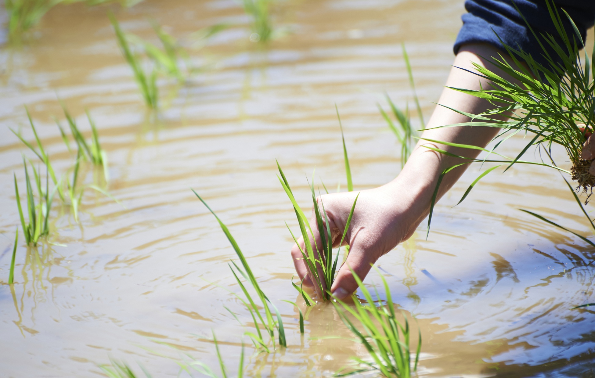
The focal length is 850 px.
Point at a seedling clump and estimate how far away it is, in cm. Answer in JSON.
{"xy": [261, 295], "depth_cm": 82.0}
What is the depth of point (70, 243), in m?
1.040
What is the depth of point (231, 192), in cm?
115.6
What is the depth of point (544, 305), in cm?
86.4
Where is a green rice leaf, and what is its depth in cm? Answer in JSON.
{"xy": [345, 156], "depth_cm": 94.3}
